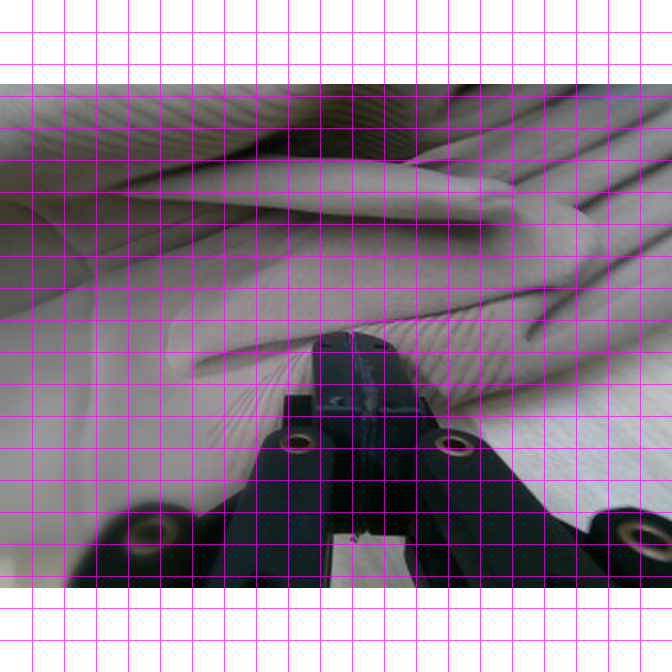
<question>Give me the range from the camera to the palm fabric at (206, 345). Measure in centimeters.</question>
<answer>Roughly 10.0cm.</answer>
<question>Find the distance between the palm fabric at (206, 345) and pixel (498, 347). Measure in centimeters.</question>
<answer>Roughly 6.2cm.</answer>
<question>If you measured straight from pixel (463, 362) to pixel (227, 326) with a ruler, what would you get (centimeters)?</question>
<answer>Roughly 5.1cm.</answer>
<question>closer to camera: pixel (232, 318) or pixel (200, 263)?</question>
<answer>Pixel (232, 318).</answer>
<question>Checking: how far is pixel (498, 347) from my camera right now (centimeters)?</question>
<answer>Roughly 9.5cm.</answer>
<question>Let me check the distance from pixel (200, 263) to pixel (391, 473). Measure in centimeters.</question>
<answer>Roughly 7.9cm.</answer>
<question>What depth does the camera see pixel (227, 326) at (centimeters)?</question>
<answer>Roughly 10.1cm.</answer>
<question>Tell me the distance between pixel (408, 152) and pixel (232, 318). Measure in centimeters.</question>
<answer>Roughly 6.7cm.</answer>
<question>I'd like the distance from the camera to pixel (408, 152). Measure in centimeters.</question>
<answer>Roughly 12.5cm.</answer>
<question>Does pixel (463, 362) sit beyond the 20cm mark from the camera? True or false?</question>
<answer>False.</answer>
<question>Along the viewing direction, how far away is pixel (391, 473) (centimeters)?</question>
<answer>Roughly 7.5cm.</answer>
